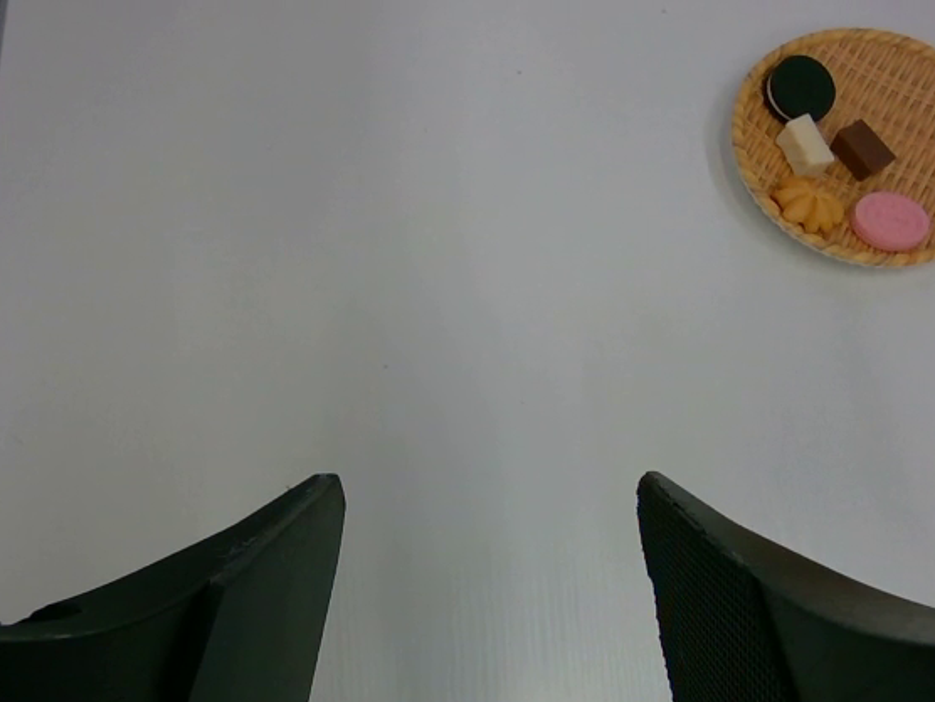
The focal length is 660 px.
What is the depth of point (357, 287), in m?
0.415
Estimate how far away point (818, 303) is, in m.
0.410
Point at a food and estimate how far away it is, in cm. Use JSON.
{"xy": [888, 219], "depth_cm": 40.2}
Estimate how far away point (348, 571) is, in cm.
37.0
